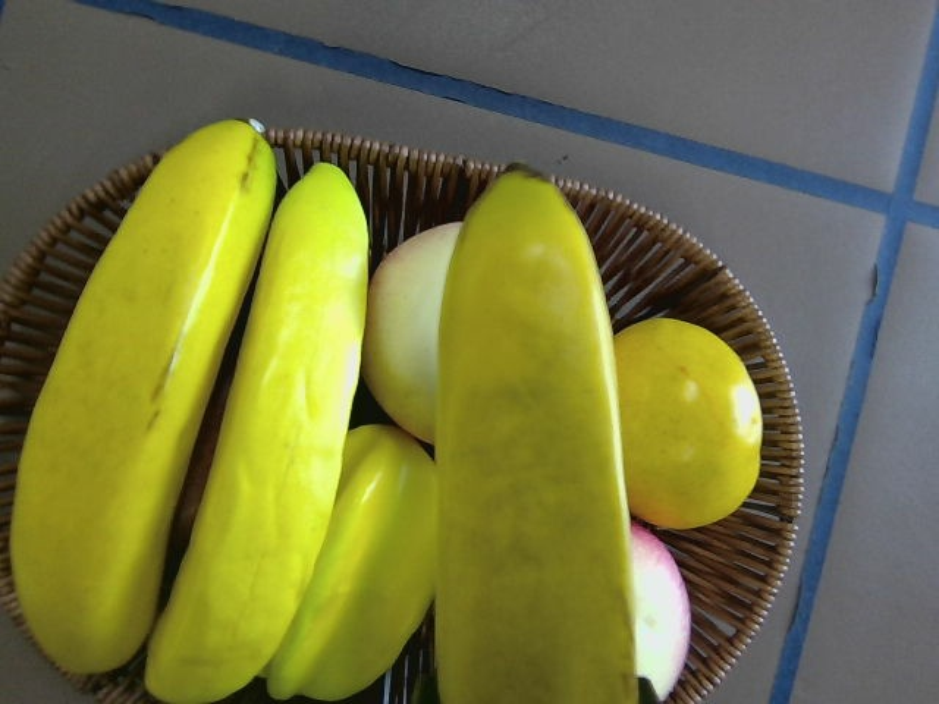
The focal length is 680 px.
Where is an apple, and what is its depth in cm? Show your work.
Position in the image: (405, 289)
Opposite edges: (394, 420), (417, 234)
Span in the image = √((417 - 394)² + (420 - 234)²) = 187 px
True span ≈ 6.5 cm
Depth = focal length · true span / span in the image = 680 · 6.5 / 187 = 23.6 cm
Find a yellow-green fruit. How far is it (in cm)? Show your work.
Position in the image: (690, 402)
Opposite edges: (683, 322), (699, 525)
Span in the image = √((699 - 683)² + (525 - 322)²) = 204 px
True span ≈ 7.3 cm
Depth = focal length · true span / span in the image = 680 · 7.3 / 204 = 24.3 cm
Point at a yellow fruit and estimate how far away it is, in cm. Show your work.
Position in the image: (261, 519)
Opposite edges: (222, 425), (341, 459)
Span in the image = √((341 - 222)² + (459 - 425)²) = 124 px
True span ≈ 3.6 cm
Depth = focal length · true span / span in the image = 680 · 3.6 / 124 = 19.7 cm
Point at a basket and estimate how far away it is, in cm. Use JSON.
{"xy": [656, 270], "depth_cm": 27.2}
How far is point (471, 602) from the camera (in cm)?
11.9
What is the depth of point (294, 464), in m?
0.195
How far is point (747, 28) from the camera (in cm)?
30.5
